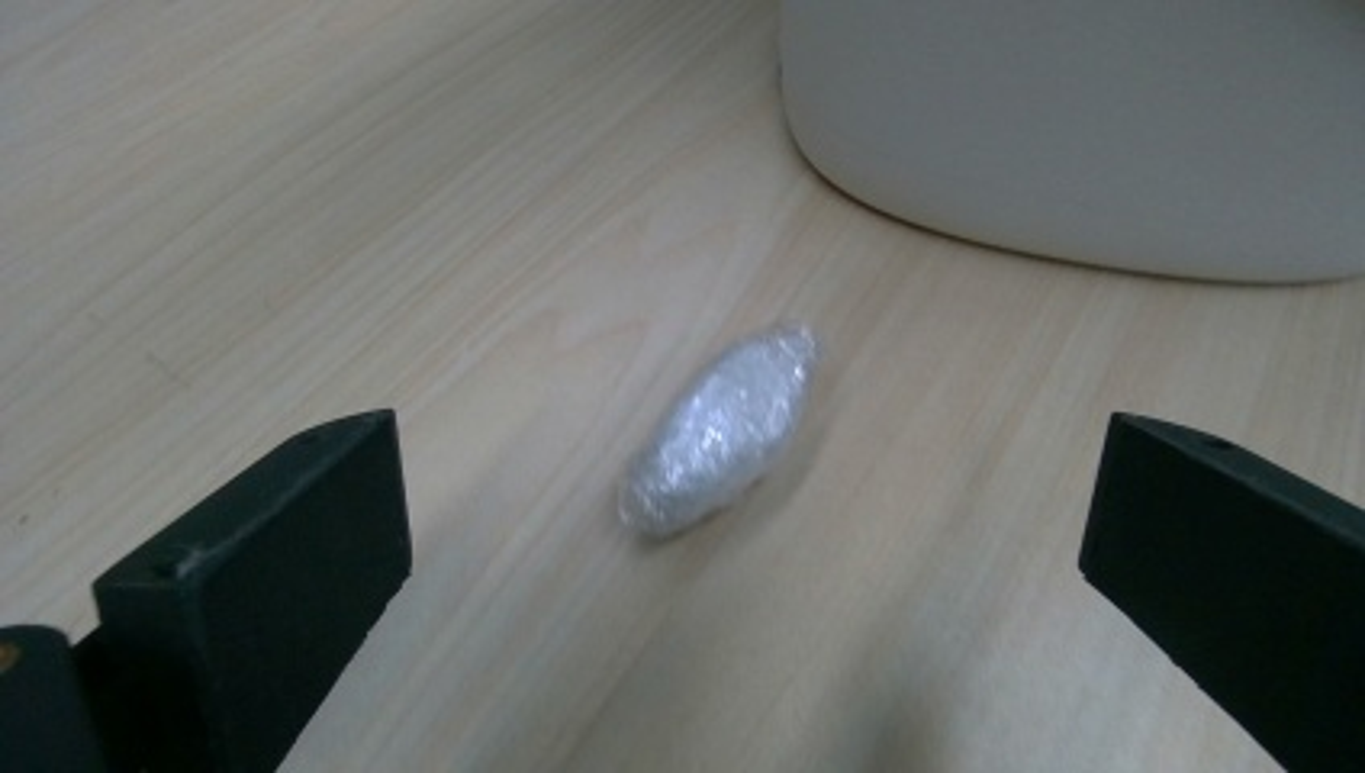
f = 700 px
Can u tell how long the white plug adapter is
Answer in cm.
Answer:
can't see any white plug adapter
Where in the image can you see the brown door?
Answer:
not found
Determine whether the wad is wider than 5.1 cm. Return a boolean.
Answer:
false
